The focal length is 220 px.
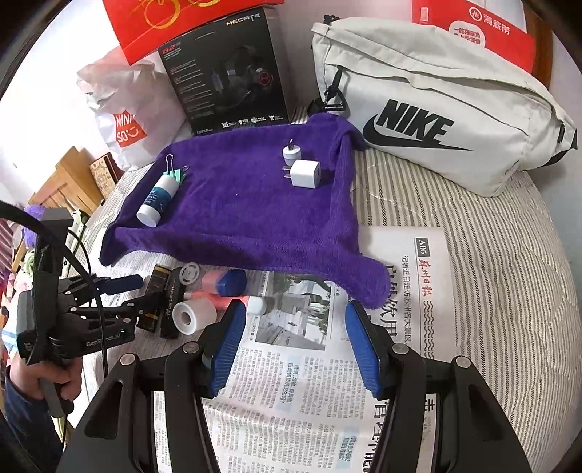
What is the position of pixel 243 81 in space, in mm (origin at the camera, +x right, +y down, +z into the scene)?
(-90, -286, 300)

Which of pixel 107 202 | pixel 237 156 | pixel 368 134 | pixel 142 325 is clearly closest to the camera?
pixel 142 325

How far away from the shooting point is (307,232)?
8.87 inches

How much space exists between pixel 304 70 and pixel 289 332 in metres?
0.459

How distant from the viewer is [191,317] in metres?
0.166

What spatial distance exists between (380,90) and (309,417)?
1.100 feet

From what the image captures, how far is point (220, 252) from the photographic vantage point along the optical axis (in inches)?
8.14

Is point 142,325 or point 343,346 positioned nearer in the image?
point 343,346

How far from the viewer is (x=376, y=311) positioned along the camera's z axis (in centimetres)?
17.5

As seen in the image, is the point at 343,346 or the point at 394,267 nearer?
the point at 343,346

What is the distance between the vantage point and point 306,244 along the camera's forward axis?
177mm

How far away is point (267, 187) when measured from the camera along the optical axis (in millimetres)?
274

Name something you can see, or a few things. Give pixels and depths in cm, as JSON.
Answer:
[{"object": "pale waist bag", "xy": [447, 109], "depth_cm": 16.9}, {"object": "black headset box", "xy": [226, 73], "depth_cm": 28.5}]

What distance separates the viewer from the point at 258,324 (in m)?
0.188

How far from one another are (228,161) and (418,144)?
277 mm

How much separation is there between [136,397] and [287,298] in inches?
6.22

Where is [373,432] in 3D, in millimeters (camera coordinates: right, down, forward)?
(55, 132, 111)

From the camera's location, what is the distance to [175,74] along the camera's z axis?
0.275m
